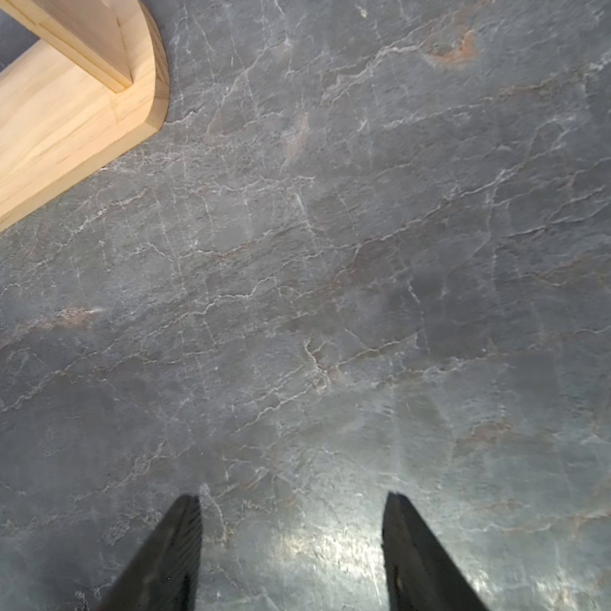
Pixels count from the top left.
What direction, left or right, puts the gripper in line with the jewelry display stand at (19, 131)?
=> Left.
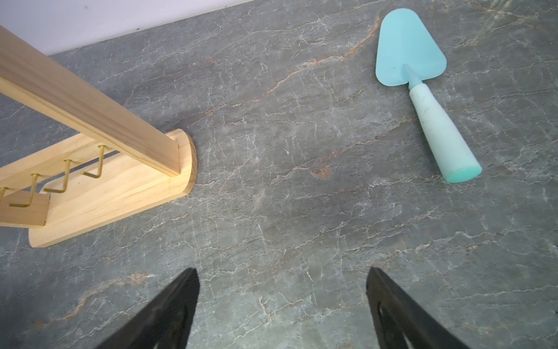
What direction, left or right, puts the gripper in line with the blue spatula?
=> Right.
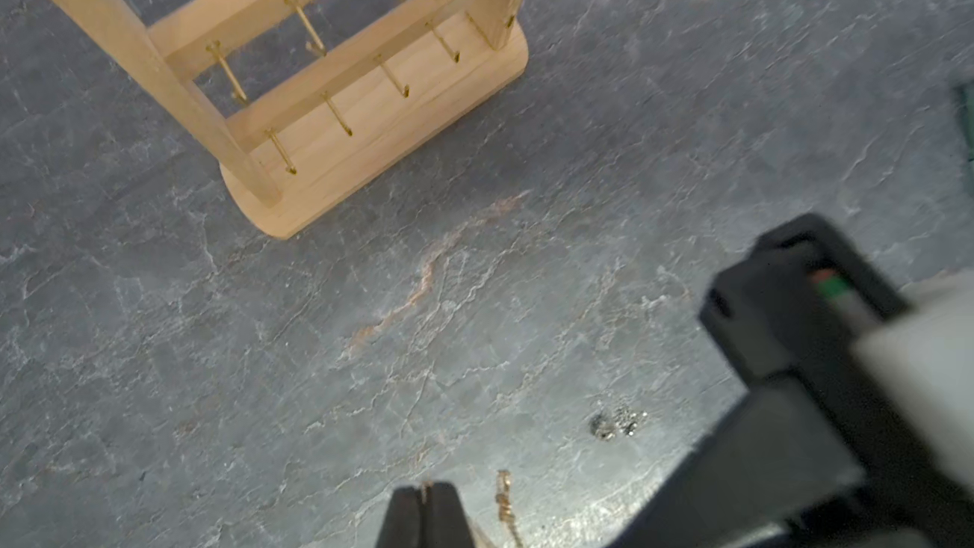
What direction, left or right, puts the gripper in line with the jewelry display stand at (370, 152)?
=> Left.
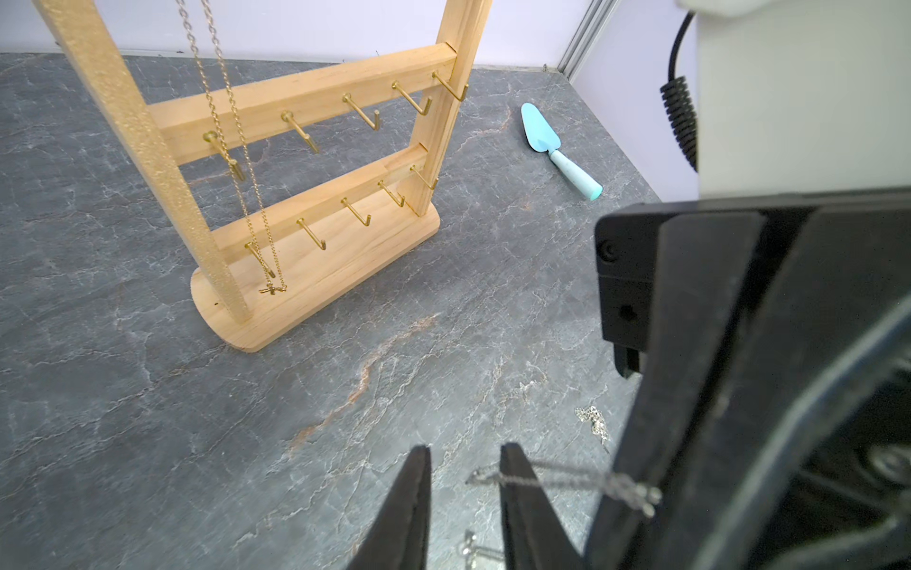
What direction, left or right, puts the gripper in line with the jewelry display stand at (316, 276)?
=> Left.
